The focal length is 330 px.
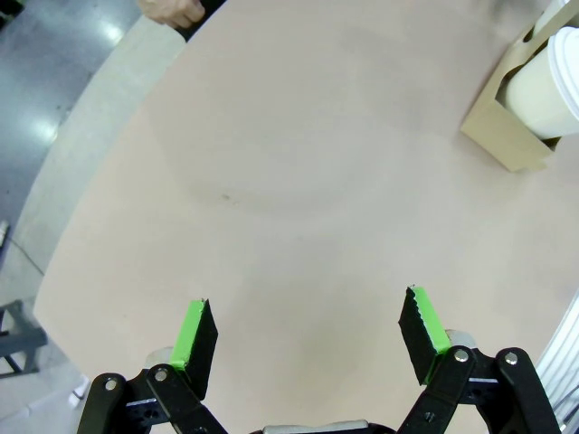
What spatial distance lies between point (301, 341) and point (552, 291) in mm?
316

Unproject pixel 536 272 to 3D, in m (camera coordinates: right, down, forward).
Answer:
(0.294, 0.061, 0.311)

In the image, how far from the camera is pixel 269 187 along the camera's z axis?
13.83 inches

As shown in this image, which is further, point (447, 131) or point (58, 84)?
point (58, 84)

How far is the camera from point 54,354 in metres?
1.400

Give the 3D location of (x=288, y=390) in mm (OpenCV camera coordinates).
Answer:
(-1, 188, 334)

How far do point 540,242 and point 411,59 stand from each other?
10.68 inches

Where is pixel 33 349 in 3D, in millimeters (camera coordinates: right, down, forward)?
(-1514, 757, 1415)

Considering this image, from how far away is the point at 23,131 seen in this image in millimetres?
1446

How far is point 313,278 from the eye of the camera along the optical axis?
340mm

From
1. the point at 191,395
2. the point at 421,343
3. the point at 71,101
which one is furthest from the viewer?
the point at 71,101

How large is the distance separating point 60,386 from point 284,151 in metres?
1.962

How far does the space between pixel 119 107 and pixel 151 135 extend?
1268 mm

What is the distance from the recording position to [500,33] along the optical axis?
0.331m

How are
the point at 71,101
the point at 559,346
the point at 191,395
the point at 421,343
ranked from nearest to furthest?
the point at 191,395
the point at 421,343
the point at 559,346
the point at 71,101

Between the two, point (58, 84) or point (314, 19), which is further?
point (58, 84)

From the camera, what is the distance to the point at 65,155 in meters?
1.394

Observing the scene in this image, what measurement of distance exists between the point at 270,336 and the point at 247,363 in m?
0.043

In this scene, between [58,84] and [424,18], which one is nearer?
[424,18]

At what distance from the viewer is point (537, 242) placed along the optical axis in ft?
1.025

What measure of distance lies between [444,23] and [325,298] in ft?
1.240

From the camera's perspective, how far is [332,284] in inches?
13.28

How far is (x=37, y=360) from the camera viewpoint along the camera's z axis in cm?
141.2
